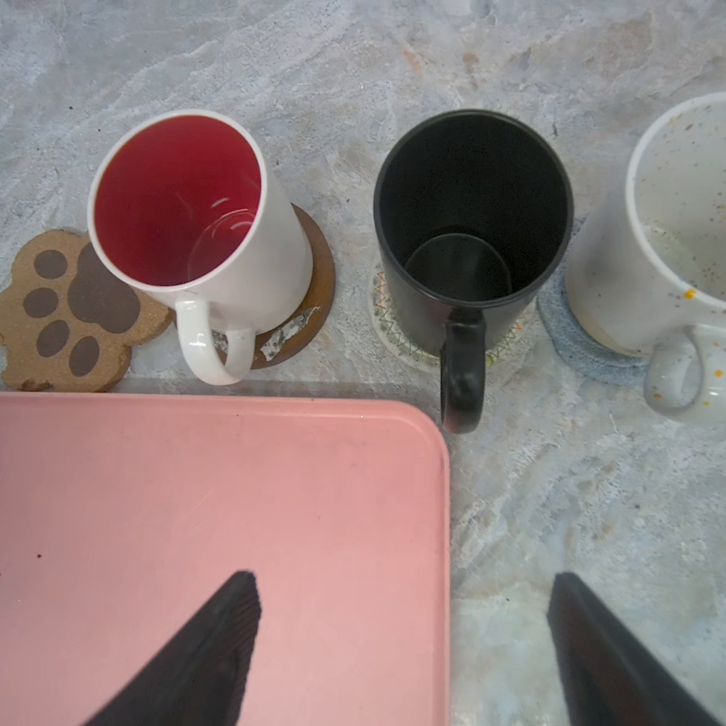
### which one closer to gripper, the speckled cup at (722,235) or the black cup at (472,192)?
The black cup.

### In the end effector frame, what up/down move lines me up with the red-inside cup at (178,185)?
Up by 2.7 inches.

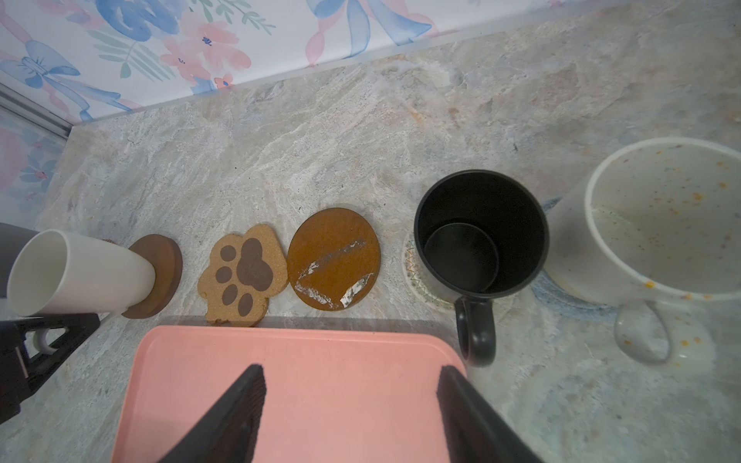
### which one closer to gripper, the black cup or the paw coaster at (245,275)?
The black cup.

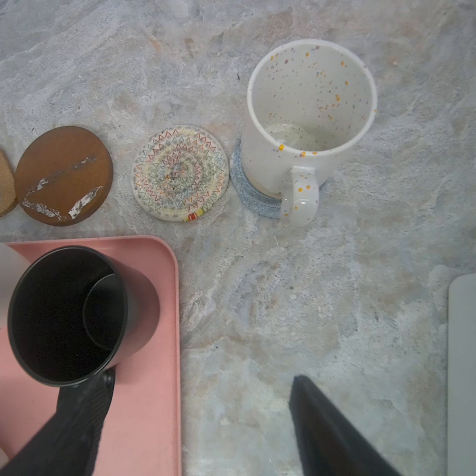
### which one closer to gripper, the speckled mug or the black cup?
The black cup.

